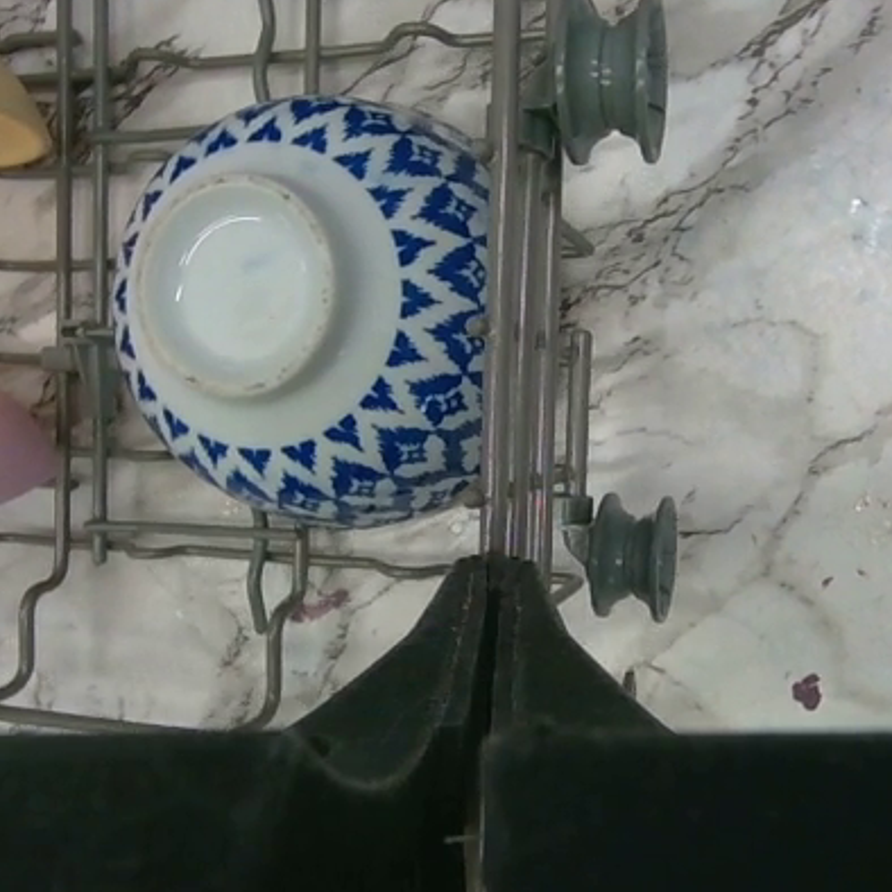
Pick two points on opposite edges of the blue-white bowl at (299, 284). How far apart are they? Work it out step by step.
Physical size ~ 9.7 cm
Opposite edges: (292, 518), (306, 99)
Apparent size = sqrt((306 - 292)**2 + (518 - 99)**2) = 419 px
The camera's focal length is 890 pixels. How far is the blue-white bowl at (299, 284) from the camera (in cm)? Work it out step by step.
Depth = focal length * physical size / apparent size = 890 * 9.7 / 419 = 20.6 cm
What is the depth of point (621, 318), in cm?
24.1
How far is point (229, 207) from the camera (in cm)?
19.4
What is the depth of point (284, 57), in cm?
25.8
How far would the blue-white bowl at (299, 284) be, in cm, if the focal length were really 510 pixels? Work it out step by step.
Depth = focal length * physical size / apparent size = 510 * 9.7 / 419 = 11.8 cm
